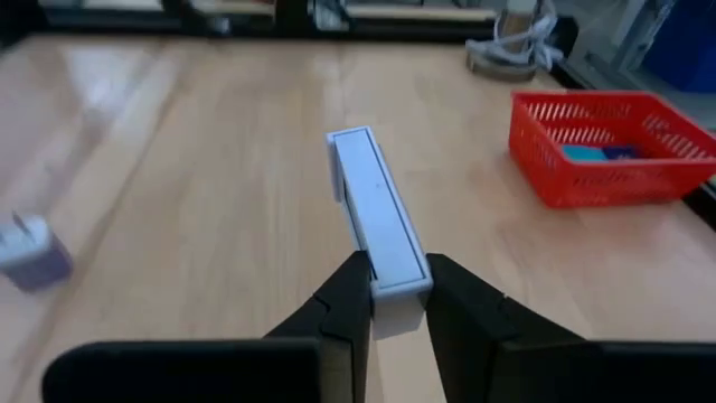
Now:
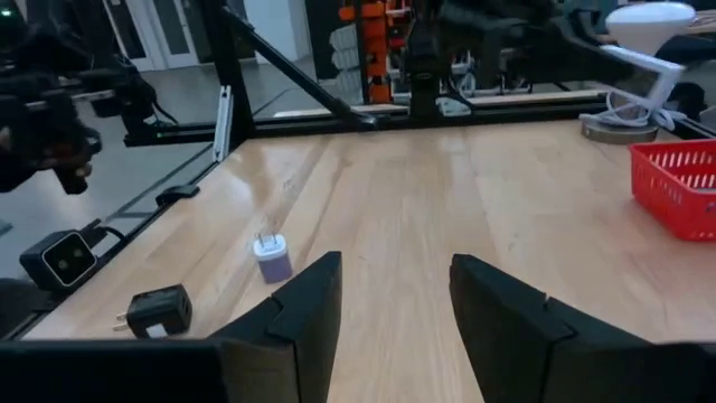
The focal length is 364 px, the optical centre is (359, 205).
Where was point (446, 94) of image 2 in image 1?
[321, 2]
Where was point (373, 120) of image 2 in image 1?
[225, 26]
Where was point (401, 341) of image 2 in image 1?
hidden
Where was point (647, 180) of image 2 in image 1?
[524, 136]
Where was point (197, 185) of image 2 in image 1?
out of view
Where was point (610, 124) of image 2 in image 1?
[494, 59]
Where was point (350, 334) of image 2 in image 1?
hidden
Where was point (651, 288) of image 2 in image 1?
[516, 269]
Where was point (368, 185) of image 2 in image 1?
[209, 122]
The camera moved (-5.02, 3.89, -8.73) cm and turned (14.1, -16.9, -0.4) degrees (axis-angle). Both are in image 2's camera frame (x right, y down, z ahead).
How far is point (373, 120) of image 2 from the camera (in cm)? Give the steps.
In image 1: (225, 26)
Lens distortion: small
Without the rotation = (225, 26) rotated by (-14.1, 16.9, 0.4) degrees = (345, 134)
Parallax in x = 345 - 373 = -28 px
Pixels from centre = 345 - 359 = -14 px
Depth = (focal length * move right - pixels from centre * move ahead) / parallax = (364 * (-5.02) - (-14) * (-8.73)) / (-28) = (-1827.28 - 122.22) / (-28) = -1949.5 / (-28) = 69.6 cm
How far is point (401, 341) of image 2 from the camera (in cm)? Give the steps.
In image 1: hidden, so can't triangulate
Depth: about 27.0 cm
